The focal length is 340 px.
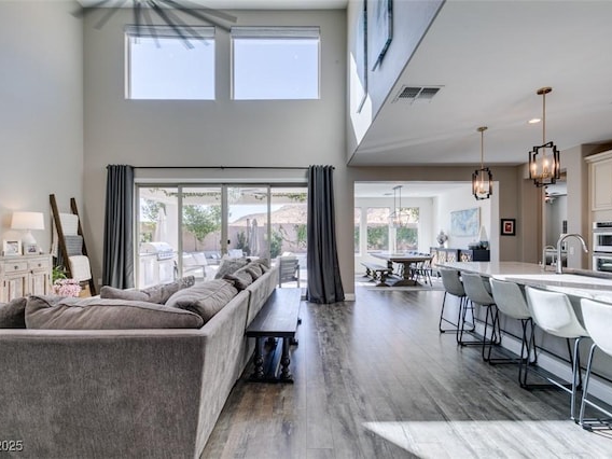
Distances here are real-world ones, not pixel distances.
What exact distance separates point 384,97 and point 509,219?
4.56 meters

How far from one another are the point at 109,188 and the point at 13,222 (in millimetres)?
1876

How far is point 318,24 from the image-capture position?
639 cm

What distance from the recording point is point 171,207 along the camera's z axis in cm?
669

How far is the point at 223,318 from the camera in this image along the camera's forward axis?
6.35 ft

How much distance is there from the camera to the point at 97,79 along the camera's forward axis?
631cm

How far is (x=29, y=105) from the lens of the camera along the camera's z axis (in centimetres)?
503

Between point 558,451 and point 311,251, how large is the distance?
4625 millimetres

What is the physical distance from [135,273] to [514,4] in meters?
6.67

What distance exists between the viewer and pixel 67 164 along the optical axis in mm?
5873

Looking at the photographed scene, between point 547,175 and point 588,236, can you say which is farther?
point 588,236

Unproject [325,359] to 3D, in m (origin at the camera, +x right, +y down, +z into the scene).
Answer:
(0.19, 1.27, 3.29)

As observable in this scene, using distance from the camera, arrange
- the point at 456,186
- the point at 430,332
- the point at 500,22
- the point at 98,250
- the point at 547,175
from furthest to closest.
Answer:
the point at 456,186, the point at 98,250, the point at 430,332, the point at 547,175, the point at 500,22

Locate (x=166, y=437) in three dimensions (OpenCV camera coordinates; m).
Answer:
(-0.68, 1.02, 1.66)

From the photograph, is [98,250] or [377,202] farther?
[377,202]

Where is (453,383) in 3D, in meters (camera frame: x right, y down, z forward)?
(1.21, 1.26, 2.78)

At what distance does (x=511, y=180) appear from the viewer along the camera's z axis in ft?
21.3

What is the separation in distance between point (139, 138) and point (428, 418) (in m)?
6.39

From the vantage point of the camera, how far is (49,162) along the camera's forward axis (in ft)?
17.8

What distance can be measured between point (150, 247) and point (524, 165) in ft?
24.0

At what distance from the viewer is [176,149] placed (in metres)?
6.35

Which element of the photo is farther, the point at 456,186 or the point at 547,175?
the point at 456,186

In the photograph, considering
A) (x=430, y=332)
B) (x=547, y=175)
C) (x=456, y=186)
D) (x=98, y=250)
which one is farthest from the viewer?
(x=456, y=186)
